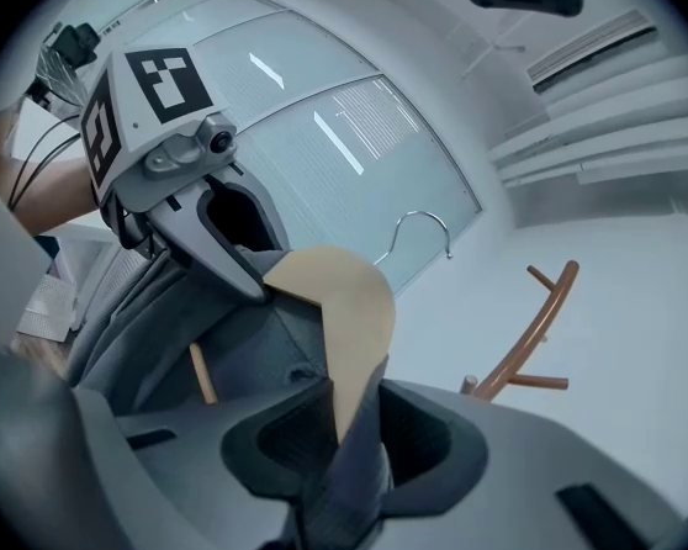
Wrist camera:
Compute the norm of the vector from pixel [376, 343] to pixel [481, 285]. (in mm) 1097 mm
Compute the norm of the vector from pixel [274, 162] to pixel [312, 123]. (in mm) 269 mm
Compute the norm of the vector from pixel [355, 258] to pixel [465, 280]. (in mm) 1059 mm
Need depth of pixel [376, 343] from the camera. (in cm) 10.2 cm
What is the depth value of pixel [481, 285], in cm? 89.8 cm
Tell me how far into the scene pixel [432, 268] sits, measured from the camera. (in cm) 90.9 cm
